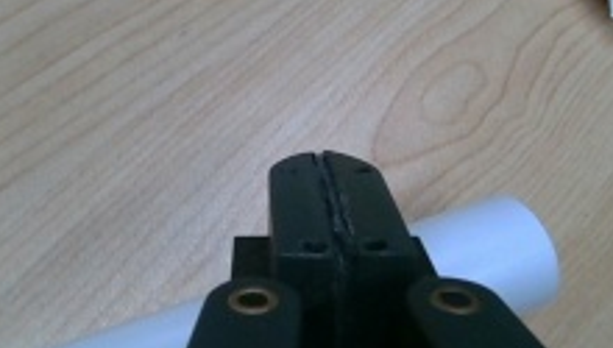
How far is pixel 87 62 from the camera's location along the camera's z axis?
0.481 ft

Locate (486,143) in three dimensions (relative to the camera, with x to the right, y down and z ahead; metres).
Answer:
(0.046, -0.008, 0.159)

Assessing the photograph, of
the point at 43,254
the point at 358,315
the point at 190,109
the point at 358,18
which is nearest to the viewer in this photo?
the point at 358,315

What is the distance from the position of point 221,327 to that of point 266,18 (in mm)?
112

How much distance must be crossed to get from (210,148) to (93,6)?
0.05 metres

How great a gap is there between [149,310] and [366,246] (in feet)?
0.20

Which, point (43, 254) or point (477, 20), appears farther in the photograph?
point (477, 20)

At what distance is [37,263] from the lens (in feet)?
0.41

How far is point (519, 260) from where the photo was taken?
0.363 feet

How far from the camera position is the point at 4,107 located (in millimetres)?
137

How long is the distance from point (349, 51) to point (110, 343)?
0.10 metres

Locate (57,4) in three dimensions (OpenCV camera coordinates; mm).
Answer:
(-65, -44, 152)

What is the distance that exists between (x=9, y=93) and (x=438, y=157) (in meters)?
0.11

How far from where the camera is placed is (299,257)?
3.13 inches

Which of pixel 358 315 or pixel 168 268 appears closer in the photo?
pixel 358 315

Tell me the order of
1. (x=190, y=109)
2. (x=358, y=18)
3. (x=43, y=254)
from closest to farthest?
(x=43, y=254)
(x=190, y=109)
(x=358, y=18)

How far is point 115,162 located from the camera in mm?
137

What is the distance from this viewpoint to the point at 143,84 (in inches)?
5.80

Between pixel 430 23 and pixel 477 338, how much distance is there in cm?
12.3

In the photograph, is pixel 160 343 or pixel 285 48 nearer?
pixel 160 343

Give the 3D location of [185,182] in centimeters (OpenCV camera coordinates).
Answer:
(-2.8, 0.2, 13.9)

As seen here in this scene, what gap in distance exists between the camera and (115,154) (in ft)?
0.45

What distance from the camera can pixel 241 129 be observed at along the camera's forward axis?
0.483 ft
